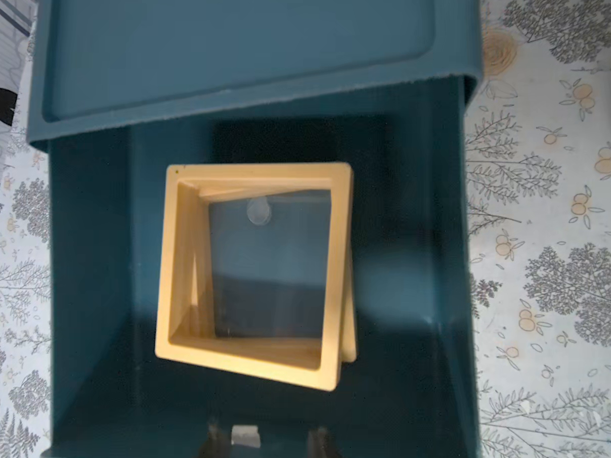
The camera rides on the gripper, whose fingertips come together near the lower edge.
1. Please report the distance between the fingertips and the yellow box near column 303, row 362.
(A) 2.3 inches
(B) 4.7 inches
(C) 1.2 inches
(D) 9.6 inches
(A)
